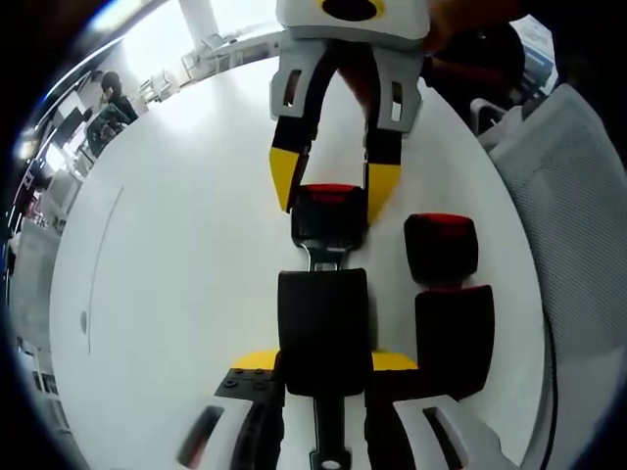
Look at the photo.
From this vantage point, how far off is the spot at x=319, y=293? Around 0.107 m
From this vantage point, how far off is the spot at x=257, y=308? Around 0.139 m
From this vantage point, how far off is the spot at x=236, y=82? Around 0.295 m
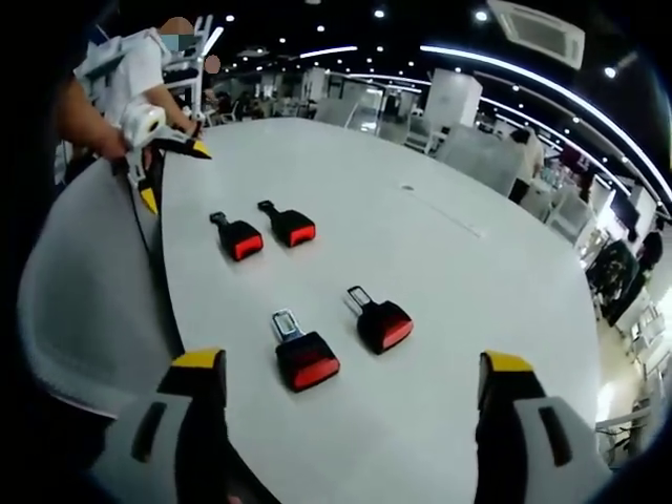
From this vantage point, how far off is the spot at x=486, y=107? Around 4.020 m
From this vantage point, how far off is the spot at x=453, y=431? Around 0.152 m
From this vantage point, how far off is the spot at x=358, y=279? Around 0.300 m
